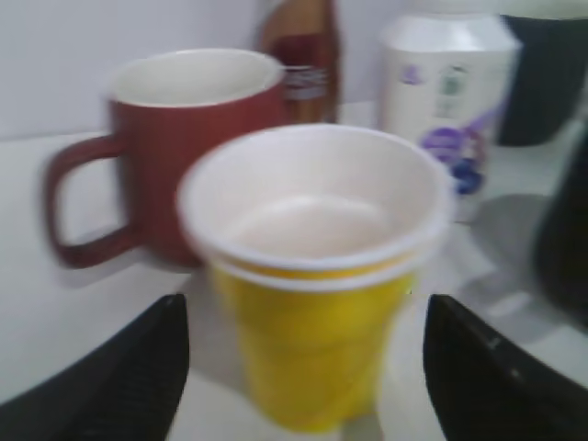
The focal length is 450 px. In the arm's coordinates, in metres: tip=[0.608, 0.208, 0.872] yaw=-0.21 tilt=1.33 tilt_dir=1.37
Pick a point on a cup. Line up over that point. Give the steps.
Cup: at (312, 277)
Going straight down, the gripper lands at: (302, 367)
Offset right in the image ≈ 0.002 m
Offset up in the image ≈ -0.007 m (as if seen from straight overhead; perspective puts the point's pixel above the landing spot)
Image right, in the arm's axes = (cos(yaw), sin(yaw)) = (cos(-0.21), sin(-0.21)) = (0.978, -0.208)
Image up, in the arm's axes = (-sin(yaw), cos(yaw)) = (0.208, 0.978)
Move = offset right × image right + offset up × image up = 0.002 × (0.978, -0.208) + (-0.007) × (0.208, 0.978) = (0.000, -0.007) m
Target = tip + move = (0.608, 0.208) + (0.000, -0.007) = (0.608, 0.201) m
Length of the move = √(0.000² + (-0.007)²) = 0.007 m
Lined up to begin with (within 0.02 m)? 0.007 < 0.02, so yes
